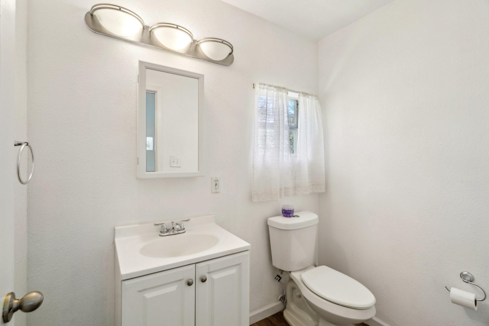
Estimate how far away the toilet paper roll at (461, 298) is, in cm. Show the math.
Edges: (449, 294), (476, 302)
Actual span ≈ 15.9 cm
Apparent span = √((476 - 449)² + (302 - 294)²) = 28 px
Focal length ≈ 220 px
Depth = focal length · actual span / apparent span = 220 · 15.9 / 28 = 124.9 cm
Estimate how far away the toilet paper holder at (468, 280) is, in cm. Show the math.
Edges: (445, 286), (485, 299)
Actual span ≈ 23.9 cm
Apparent span = √((485 - 445)² + (299 - 286)²) = 42 px
Depth = focal length · actual span / apparent span = 220 · 23.9 / 42 = 125.2 cm
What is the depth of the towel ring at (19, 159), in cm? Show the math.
Edges: (22, 141), (26, 184)
Actual span ≈ 16.1 cm
Apparent span = √((26 - 22)² + (184 - 141)²) = 43 px
Depth = focal length · actual span / apparent span = 220 · 16.1 / 43 = 82.4 cm
